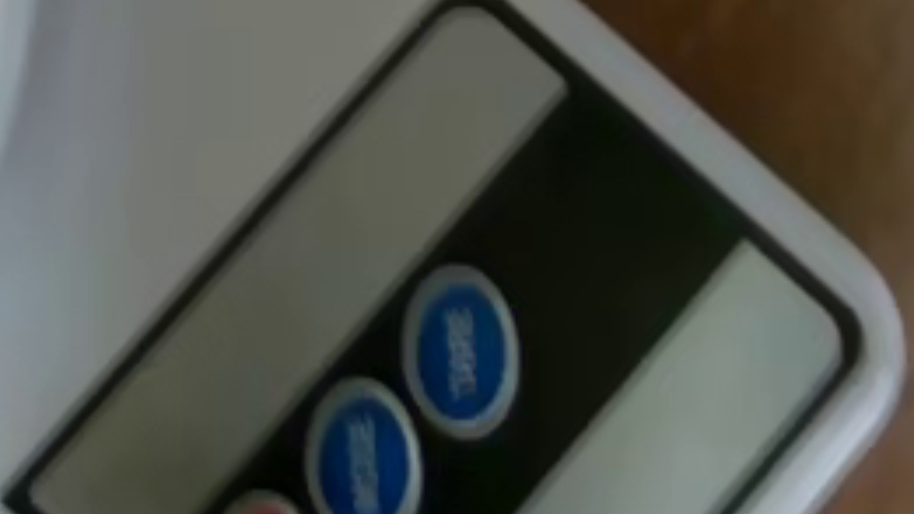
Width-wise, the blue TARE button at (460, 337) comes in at 1 cm.
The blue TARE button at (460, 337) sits 11 cm from the camera.
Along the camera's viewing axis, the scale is 11 cm out.
